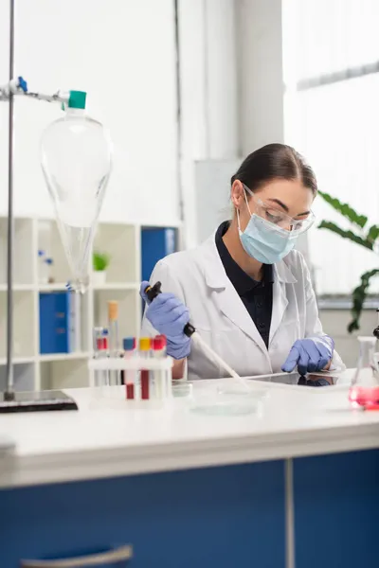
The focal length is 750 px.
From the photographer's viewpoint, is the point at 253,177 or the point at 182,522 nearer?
the point at 182,522

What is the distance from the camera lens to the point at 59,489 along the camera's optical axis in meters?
0.99

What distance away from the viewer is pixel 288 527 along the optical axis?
1.16 m

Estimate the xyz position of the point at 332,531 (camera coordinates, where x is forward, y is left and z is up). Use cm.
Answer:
(120, -23, -39)

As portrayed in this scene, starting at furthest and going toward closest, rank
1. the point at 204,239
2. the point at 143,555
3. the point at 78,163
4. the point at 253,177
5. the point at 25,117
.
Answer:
the point at 204,239
the point at 25,117
the point at 253,177
the point at 78,163
the point at 143,555

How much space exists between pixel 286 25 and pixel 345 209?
151 cm

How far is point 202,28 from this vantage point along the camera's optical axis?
465 cm

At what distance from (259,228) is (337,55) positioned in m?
2.60

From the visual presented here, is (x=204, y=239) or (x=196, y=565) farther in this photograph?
(x=204, y=239)

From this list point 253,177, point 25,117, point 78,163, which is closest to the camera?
point 78,163

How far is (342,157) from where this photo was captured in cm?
424

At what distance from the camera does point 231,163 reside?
4.62m

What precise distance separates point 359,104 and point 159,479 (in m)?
3.54

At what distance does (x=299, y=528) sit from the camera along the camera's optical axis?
46.0 inches

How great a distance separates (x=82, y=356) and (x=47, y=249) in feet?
1.78

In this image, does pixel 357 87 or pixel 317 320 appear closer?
pixel 317 320

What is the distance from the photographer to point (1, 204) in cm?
370

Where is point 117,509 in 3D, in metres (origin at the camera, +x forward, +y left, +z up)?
(1.04, 0.10, -0.31)

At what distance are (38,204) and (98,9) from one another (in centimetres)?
119

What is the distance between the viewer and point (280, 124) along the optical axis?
15.1ft

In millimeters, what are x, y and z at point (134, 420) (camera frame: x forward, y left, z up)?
(1187, 87, -216)

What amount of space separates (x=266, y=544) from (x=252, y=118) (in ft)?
12.9

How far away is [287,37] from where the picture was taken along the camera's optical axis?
4.61 metres
